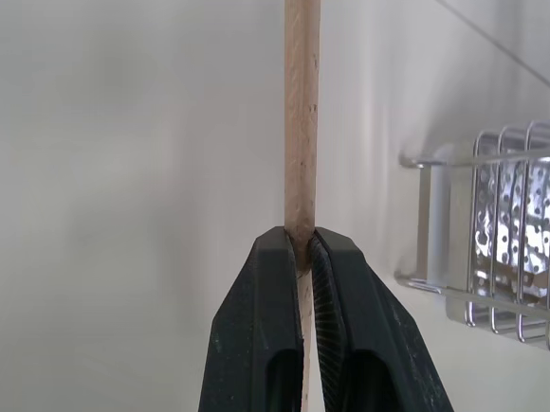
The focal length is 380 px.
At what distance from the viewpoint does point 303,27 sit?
0.087m

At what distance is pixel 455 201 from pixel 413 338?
14.0 centimetres

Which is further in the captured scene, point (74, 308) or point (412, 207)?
point (412, 207)

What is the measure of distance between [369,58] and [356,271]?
0.433 ft

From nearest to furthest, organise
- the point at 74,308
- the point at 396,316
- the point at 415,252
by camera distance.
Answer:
the point at 396,316, the point at 74,308, the point at 415,252

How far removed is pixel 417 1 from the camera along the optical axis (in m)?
0.190

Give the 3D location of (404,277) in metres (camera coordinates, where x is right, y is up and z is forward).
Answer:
(0.061, -0.034, 0.178)

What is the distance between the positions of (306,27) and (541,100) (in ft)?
0.699

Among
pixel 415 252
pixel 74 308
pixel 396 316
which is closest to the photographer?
pixel 396 316

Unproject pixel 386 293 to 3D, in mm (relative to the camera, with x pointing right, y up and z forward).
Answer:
(21, -17, 71)

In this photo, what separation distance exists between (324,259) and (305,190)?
22 millimetres

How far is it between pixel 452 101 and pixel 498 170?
4.7 centimetres

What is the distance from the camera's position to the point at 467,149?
0.187 meters

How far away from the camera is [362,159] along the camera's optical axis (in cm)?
17.0

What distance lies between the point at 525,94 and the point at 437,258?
0.398 ft

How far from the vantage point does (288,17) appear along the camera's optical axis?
89 mm

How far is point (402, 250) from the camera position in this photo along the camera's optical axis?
178mm

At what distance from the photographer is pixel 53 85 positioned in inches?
4.37

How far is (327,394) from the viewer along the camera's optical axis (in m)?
0.071

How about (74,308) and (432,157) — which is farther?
(432,157)

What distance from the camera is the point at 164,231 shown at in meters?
0.127

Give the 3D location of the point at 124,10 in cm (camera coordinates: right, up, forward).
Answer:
(-4.9, 6.4, 12.0)
